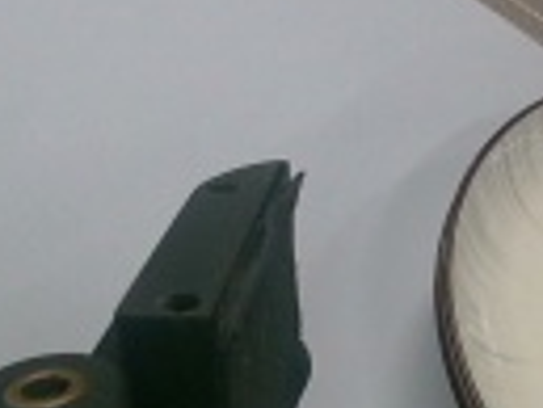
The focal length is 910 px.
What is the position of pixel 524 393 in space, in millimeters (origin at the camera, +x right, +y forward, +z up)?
(64, 222, -48)

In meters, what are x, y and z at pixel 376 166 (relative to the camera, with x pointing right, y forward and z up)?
(0.034, 0.288, 0.012)

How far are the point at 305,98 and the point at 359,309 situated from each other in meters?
0.08

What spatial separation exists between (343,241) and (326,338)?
0.110 ft

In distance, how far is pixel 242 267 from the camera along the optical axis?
8.9 centimetres

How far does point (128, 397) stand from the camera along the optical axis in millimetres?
78

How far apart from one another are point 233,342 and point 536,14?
297mm

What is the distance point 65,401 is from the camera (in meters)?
0.08

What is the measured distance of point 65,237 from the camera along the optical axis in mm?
261

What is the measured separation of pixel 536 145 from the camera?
0.838 ft

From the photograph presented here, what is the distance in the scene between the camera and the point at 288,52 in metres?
0.32

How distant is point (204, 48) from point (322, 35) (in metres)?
0.04

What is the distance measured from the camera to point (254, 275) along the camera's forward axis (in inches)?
3.55

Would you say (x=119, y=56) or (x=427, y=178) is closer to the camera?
(x=427, y=178)

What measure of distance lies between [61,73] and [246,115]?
0.06 metres

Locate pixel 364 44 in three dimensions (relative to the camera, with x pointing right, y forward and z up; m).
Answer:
(0.034, 0.324, 0.056)

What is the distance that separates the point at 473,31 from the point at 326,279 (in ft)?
0.42

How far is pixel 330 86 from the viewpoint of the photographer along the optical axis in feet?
1.01

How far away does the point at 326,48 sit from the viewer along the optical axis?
0.32 meters
